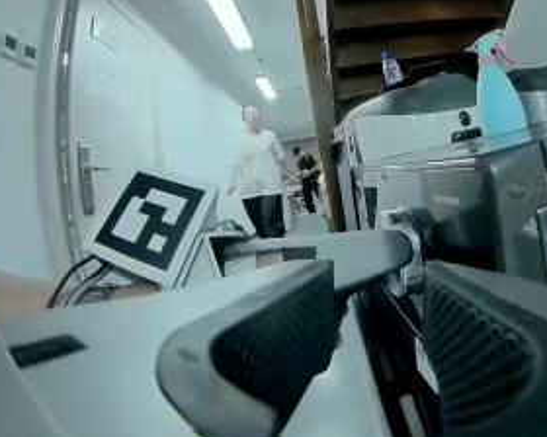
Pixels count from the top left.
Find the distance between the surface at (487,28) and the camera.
1358 mm
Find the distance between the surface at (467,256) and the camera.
133 mm
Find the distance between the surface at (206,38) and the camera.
3033 mm
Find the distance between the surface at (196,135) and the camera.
2935 mm
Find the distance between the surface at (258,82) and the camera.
3805 mm
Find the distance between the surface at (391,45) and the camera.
1538 mm
